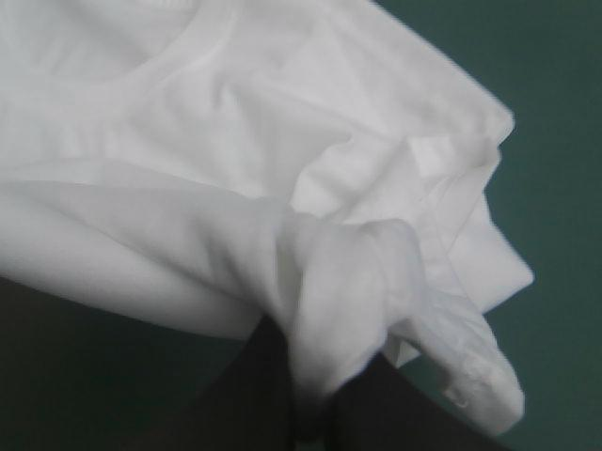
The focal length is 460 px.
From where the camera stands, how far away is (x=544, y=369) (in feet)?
0.769

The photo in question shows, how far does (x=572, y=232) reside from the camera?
245 mm

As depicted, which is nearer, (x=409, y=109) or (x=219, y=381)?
(x=219, y=381)

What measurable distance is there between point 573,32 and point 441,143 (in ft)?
0.399

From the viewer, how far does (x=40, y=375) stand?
0.788 ft

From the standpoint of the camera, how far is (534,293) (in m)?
0.241

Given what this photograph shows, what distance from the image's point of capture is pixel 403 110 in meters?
0.219

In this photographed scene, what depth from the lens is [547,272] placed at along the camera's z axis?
24.3cm

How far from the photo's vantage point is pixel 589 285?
0.789 feet

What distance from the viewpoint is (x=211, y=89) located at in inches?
8.24

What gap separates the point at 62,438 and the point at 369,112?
22.0 centimetres

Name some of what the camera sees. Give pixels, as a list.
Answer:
- T-shirt (339, 292)

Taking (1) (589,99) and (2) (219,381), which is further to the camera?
(1) (589,99)

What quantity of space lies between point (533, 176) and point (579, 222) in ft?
0.108

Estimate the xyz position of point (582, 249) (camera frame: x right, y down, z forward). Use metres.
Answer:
(0.147, 0.024, 0.244)

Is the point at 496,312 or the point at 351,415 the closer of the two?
the point at 351,415

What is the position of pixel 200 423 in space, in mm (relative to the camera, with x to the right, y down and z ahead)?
(-14, 31, 65)

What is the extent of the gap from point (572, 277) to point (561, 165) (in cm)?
5.9
